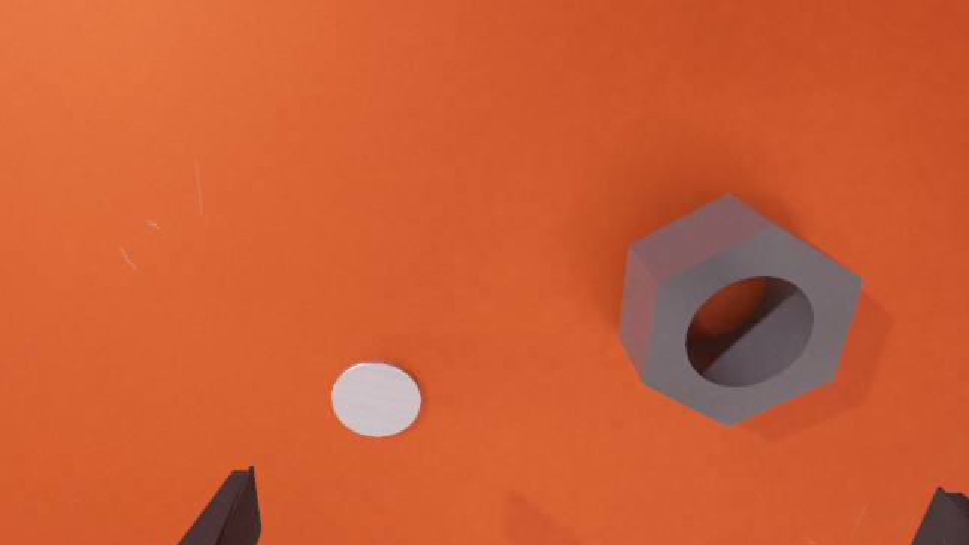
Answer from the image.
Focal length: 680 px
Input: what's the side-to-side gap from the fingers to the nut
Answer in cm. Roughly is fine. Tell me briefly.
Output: I'd say 4 centimetres to the right.
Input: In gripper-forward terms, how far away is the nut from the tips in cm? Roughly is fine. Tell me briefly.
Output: Approx. 4 centimetres.
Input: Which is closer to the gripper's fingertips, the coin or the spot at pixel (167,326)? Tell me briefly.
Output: The nearer one: the coin.
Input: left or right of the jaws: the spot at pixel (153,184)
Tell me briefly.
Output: Left.
